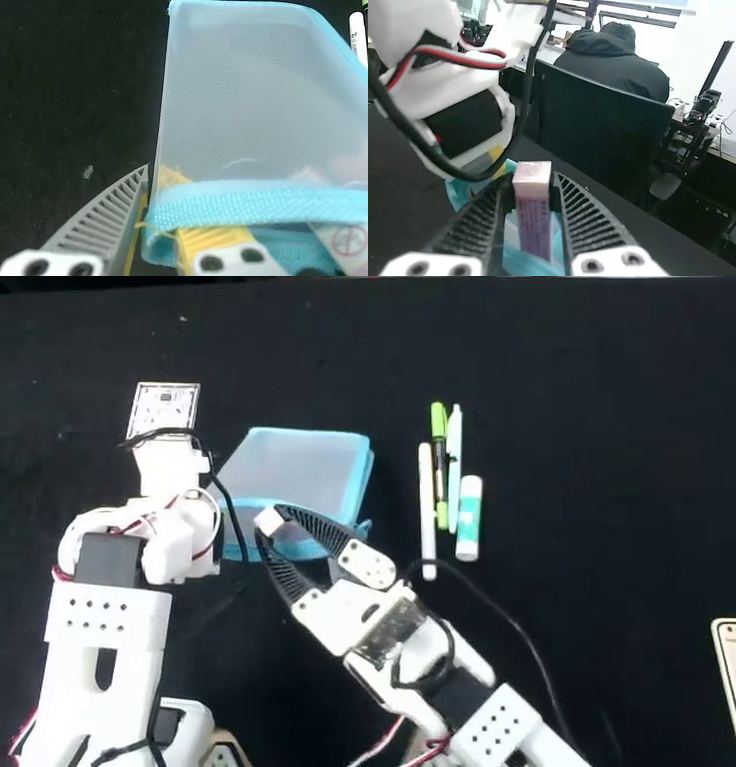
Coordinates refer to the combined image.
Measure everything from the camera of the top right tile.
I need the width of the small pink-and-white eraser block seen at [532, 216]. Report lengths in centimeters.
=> That'd be about 1.6 centimeters.
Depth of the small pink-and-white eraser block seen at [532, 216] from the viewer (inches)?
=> That's 5.0 inches.
